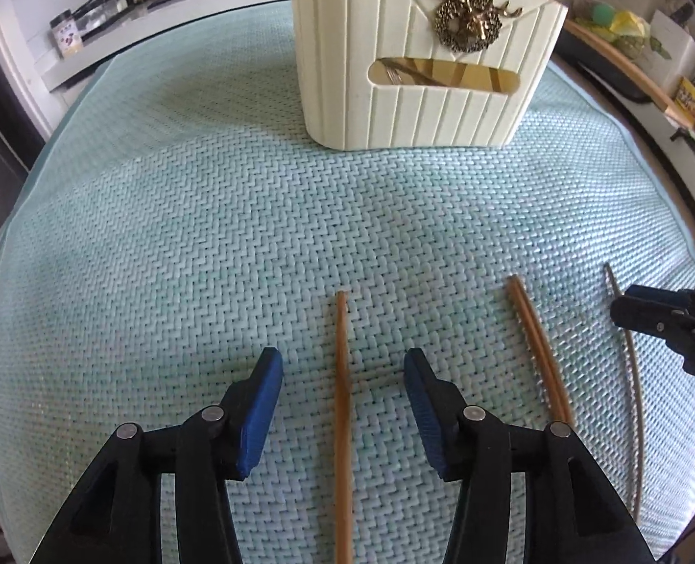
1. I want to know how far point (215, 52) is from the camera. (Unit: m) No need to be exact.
0.26 m from the camera.
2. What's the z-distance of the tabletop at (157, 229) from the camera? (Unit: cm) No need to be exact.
I'd say 15 cm.
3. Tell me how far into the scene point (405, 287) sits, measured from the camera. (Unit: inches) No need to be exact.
Roughly 6 in.
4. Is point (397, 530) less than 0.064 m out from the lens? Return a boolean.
False
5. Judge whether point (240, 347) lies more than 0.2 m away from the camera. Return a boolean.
False
